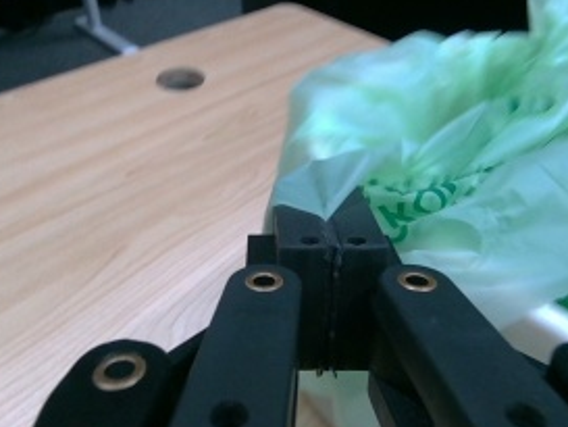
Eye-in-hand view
Q: The spot at pixel (521,273) — depth? No need to be exact.
A: 109 mm
Q: Which lies at a shorter distance from the camera: the spot at pixel (308,211) or the spot at pixel (65,265)?
A: the spot at pixel (308,211)
Q: Quick one: depth of the spot at pixel (115,107)? No need to be exact.
A: 420 mm
